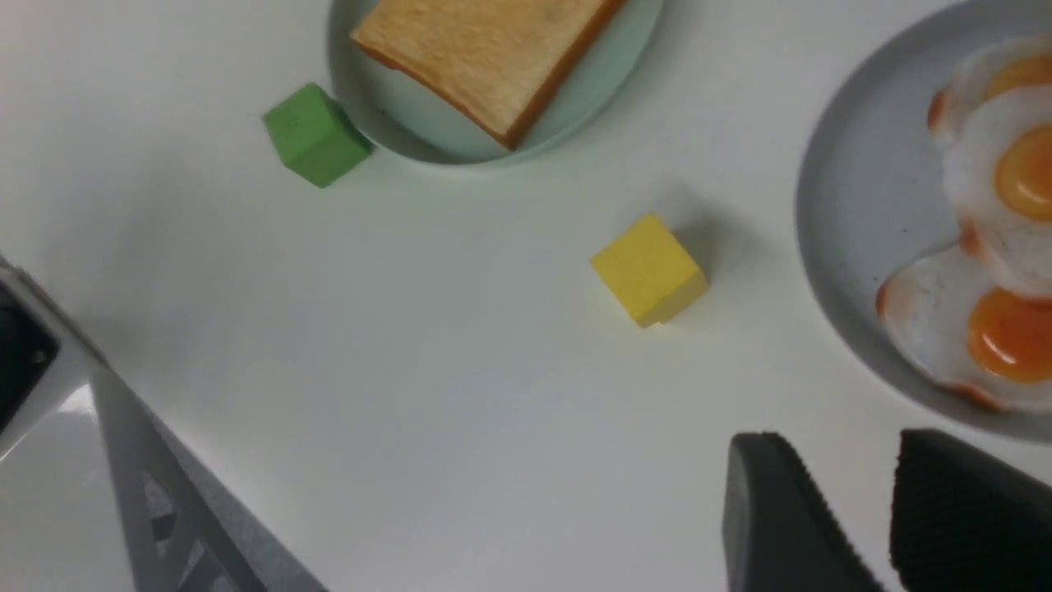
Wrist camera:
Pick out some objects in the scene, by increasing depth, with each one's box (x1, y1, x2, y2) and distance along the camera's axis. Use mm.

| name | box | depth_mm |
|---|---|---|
| fried egg | [876, 246, 1052, 413] | 290 |
| fried egg | [944, 86, 1052, 299] | 291 |
| fried egg | [928, 35, 1052, 150] | 308 |
| yellow cube | [591, 214, 708, 328] | 310 |
| gray plate | [796, 0, 1052, 442] | 318 |
| bread slice | [351, 0, 625, 150] | 374 |
| green cube | [263, 83, 371, 187] | 381 |
| gray plate | [329, 0, 665, 164] | 407 |

